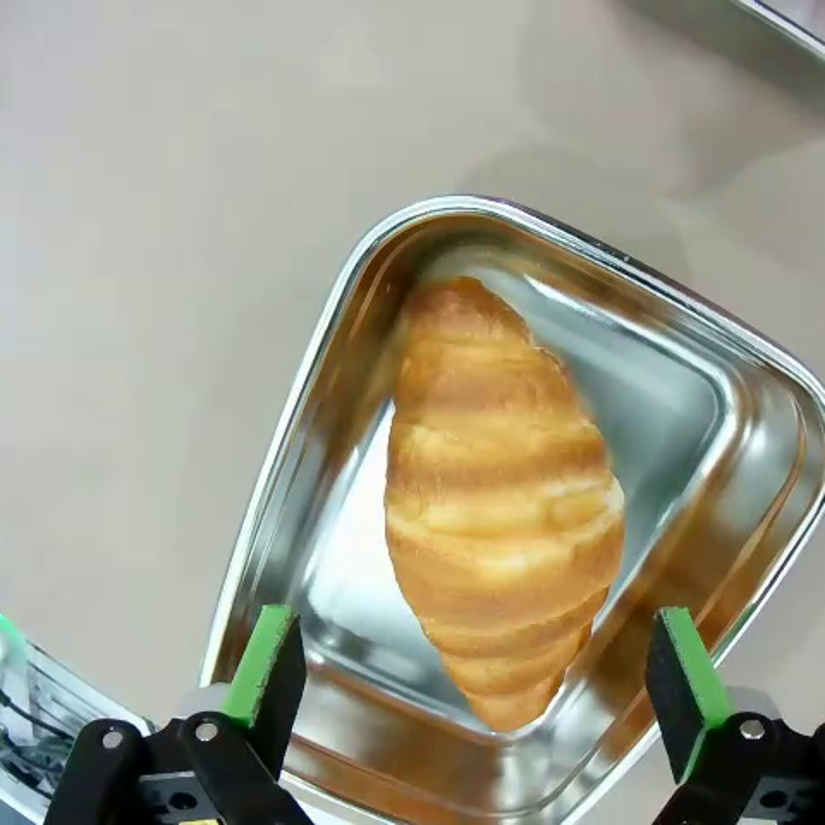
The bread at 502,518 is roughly 6.5 cm across.
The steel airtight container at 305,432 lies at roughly 15.1 cm from the camera.
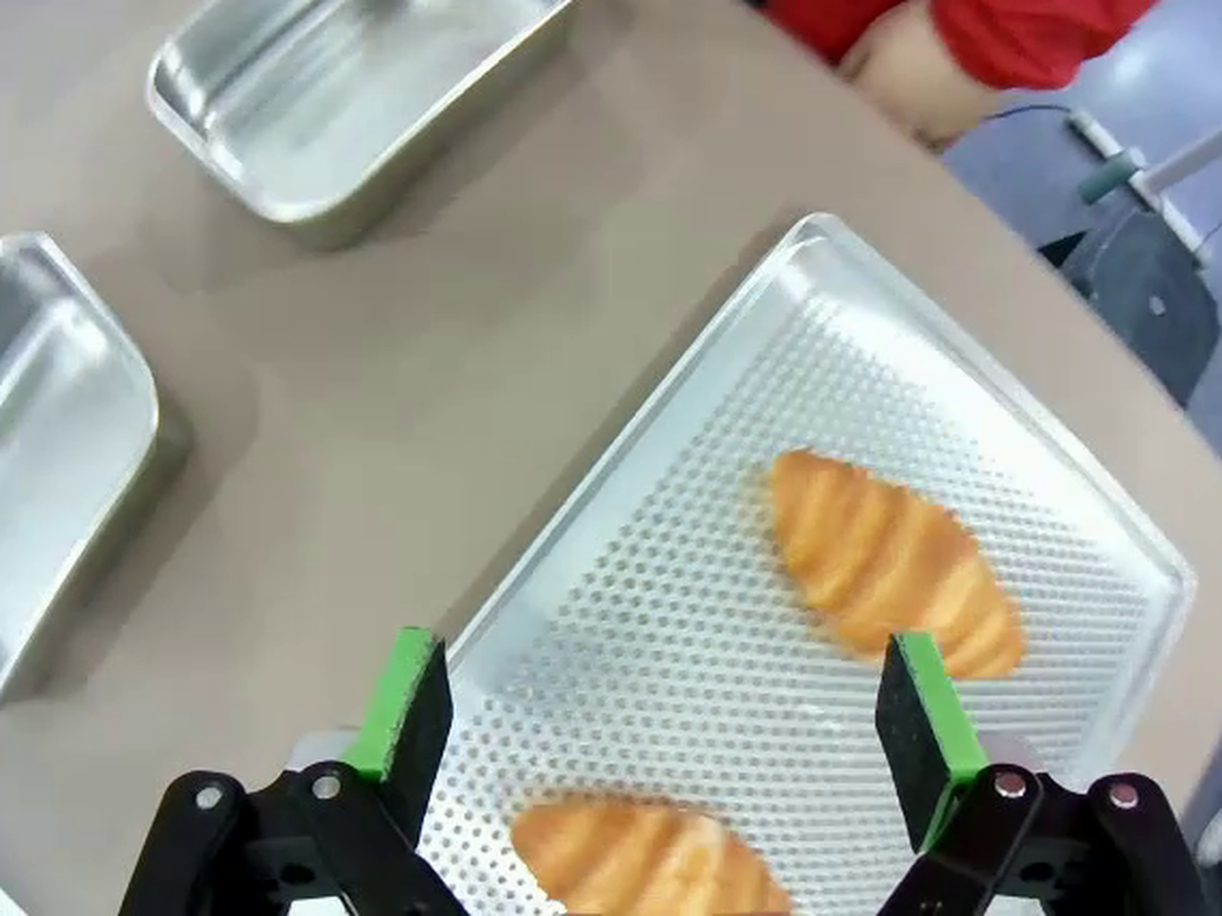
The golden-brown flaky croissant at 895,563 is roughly 7.1 cm across.
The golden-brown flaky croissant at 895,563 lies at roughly 29.0 cm from the camera.
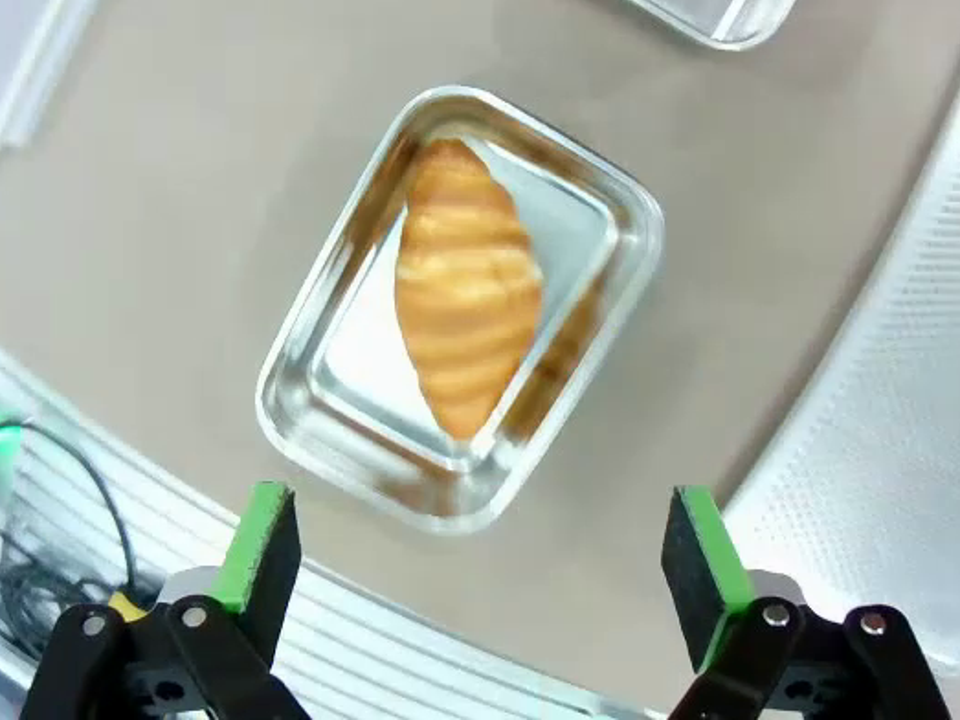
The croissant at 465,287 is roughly 6.8 cm across.
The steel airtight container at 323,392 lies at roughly 34.2 cm from the camera.
